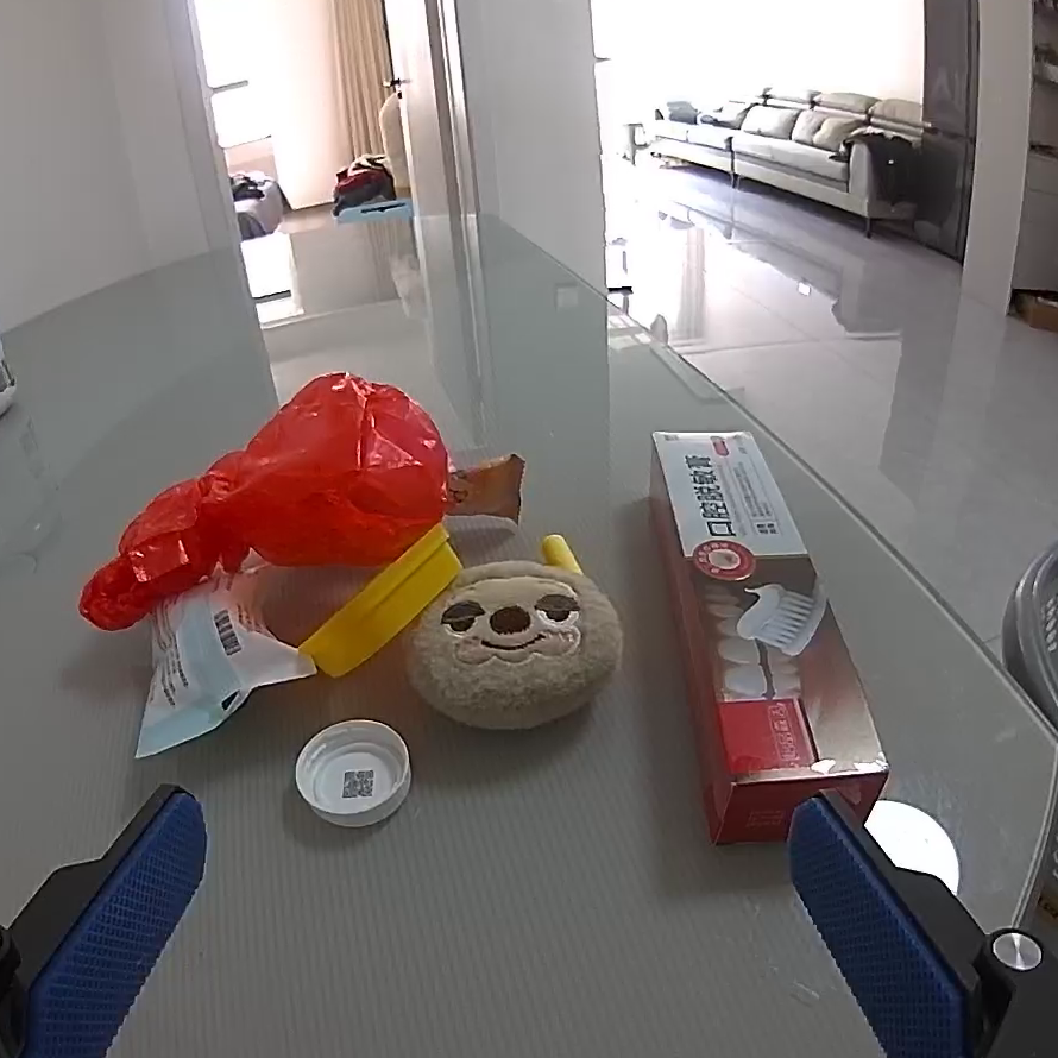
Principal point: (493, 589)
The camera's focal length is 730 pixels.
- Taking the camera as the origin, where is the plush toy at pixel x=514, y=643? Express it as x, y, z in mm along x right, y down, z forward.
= (5, 18, 245)
